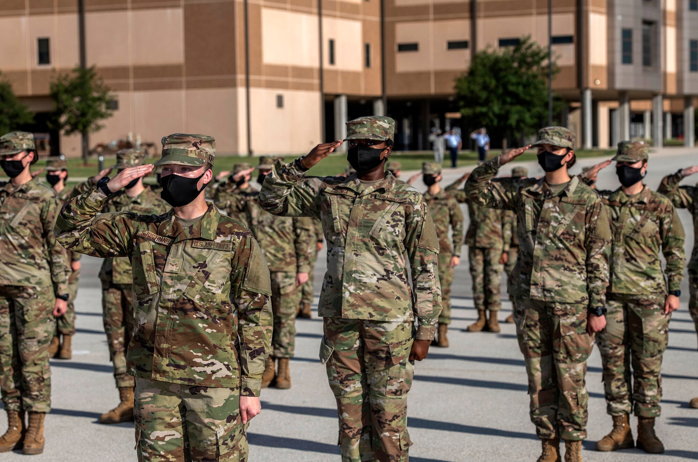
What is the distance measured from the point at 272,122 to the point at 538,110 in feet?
44.7

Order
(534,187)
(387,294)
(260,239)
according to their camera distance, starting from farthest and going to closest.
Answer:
(260,239) → (534,187) → (387,294)

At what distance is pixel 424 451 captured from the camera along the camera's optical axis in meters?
7.00

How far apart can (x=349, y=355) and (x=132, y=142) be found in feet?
129

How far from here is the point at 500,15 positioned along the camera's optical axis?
49844mm

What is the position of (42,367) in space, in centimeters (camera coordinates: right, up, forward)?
(-243, -108, 706)

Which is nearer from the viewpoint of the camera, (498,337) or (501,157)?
(501,157)

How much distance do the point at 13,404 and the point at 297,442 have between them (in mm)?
2283

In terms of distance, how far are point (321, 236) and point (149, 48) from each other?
33.6m

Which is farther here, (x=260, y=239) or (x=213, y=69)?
(x=213, y=69)

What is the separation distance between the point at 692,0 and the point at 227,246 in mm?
61808

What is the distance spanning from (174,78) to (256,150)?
5450mm

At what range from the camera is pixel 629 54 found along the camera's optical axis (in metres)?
51.8

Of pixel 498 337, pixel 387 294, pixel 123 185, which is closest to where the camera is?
pixel 123 185

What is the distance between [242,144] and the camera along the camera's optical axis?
44.9 metres

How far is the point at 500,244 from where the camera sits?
12.8 meters

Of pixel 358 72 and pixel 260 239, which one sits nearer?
pixel 260 239

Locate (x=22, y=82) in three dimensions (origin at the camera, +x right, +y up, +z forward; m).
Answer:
(-17.02, 7.73, 46.50)

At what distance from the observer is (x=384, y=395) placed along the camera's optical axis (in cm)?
545

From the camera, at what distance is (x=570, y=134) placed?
6660 mm

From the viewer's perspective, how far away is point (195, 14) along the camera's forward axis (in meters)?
43.9

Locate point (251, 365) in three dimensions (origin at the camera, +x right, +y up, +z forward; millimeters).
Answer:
(-495, -681, 4508)

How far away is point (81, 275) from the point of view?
1834 centimetres
